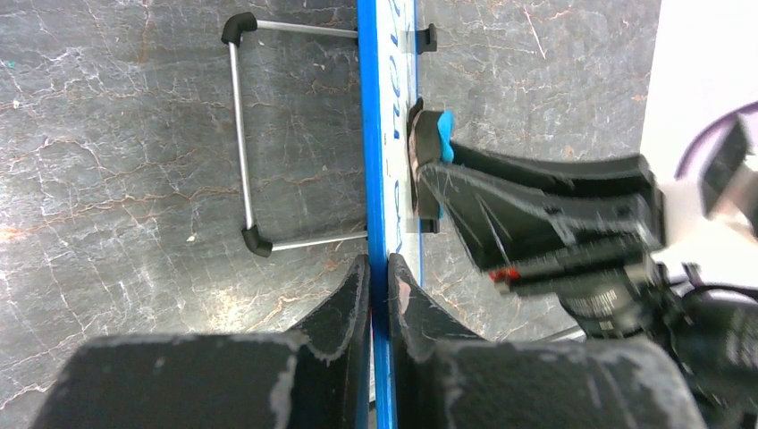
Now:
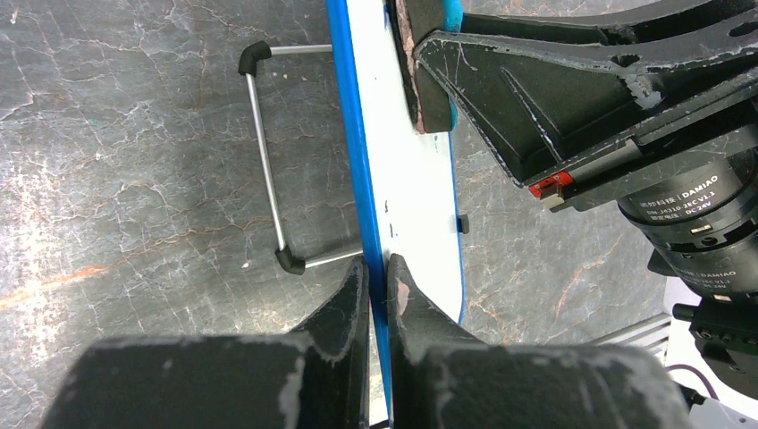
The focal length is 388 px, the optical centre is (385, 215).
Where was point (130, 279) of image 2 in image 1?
[53, 247]
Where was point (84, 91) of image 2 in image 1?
[1, 28]
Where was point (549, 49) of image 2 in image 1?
moved
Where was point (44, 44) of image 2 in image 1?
out of view
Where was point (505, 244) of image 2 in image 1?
hidden
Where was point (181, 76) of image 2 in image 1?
[121, 25]
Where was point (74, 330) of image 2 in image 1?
out of view
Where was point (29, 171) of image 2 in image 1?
out of view
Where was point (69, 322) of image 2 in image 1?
out of view
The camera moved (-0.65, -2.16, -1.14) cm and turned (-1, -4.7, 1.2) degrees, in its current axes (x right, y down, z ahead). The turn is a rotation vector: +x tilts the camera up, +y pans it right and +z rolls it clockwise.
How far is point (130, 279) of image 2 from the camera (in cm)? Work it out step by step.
Match in image 1: (53, 247)
Lens distortion: small
Without the rotation = (53, 247) rotated by (1, 4.7, -1.2) degrees = (106, 245)
Disparity in y = 245 - 279 = -34 px
Pixels from centre = 245 - 215 = 30 px
Depth = (focal length * move down - pixels from centre * move ahead) / disparity = (388 * (-2.16) - 30 * (-1.14)) / (-34) = (-838.08 - (-34.2)) / (-34) = -803.88 / (-34) = 23.6 cm
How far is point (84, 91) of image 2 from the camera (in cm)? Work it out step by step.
Match in image 1: (1, 28)
Lens distortion: small
Without the rotation = (1, 28) rotated by (1, 4.7, -1.2) degrees = (53, 41)
Disparity in y = 41 - 91 = -50 px
Pixels from centre = 41 - 215 = -174 px
Depth = (focal length * move down - pixels from centre * move ahead) / disparity = (388 * (-2.16) - (-174) * (-1.14)) / (-50) = (-838.08 - 198.36) / (-50) = -1036.44 / (-50) = 20.7 cm
